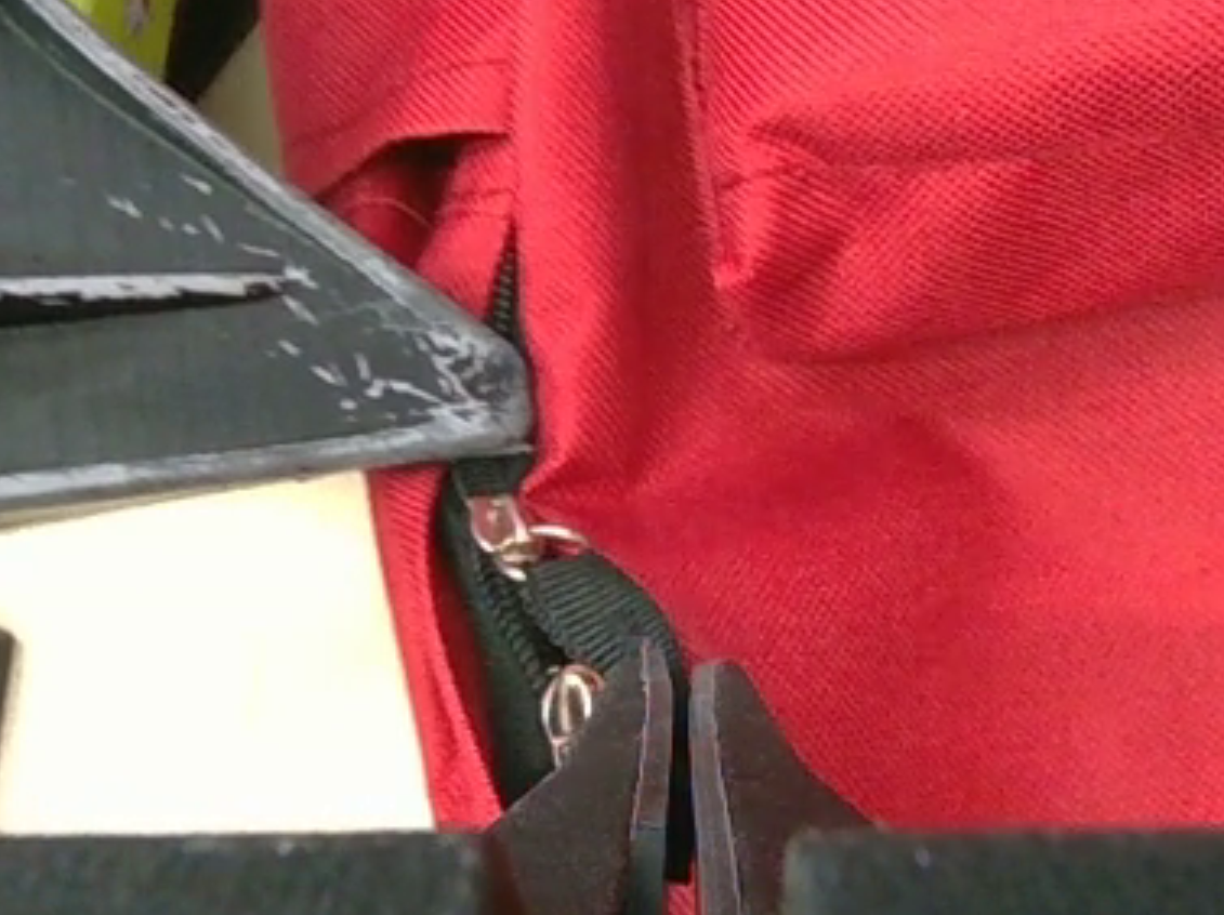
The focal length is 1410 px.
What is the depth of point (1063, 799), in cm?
19.4
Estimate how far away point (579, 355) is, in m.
0.185
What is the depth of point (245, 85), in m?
0.292
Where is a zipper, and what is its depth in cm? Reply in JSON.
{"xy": [563, 611], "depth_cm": 17.5}
